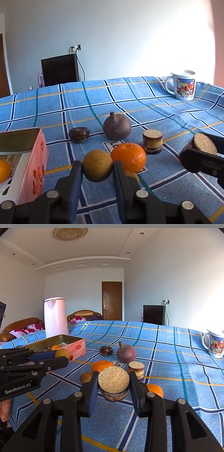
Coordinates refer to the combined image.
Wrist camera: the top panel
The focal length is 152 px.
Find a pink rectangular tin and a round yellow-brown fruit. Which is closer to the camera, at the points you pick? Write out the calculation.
Pink rectangular tin: pixel (32, 170), depth ≈ 15.4 cm
Round yellow-brown fruit: pixel (97, 169), depth ≈ 11.0 cm
Compare the depths: 11.0 < 15.4
Answer: round yellow-brown fruit
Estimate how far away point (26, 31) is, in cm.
233.6
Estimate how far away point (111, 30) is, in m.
1.300
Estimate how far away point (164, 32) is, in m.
0.991
